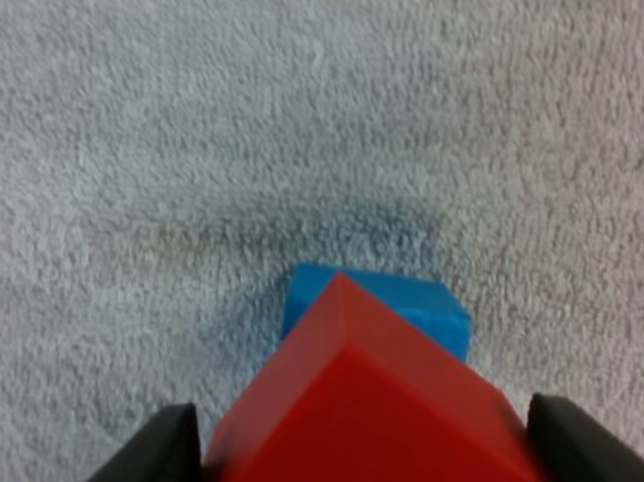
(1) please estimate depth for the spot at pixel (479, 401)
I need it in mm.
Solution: The scene depth at the spot at pixel (479, 401) is 110 mm.
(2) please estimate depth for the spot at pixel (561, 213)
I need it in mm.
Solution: The scene depth at the spot at pixel (561, 213) is 185 mm.
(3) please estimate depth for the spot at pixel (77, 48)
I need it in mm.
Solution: The scene depth at the spot at pixel (77, 48) is 177 mm.
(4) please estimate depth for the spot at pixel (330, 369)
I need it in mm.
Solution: The scene depth at the spot at pixel (330, 369) is 88 mm.
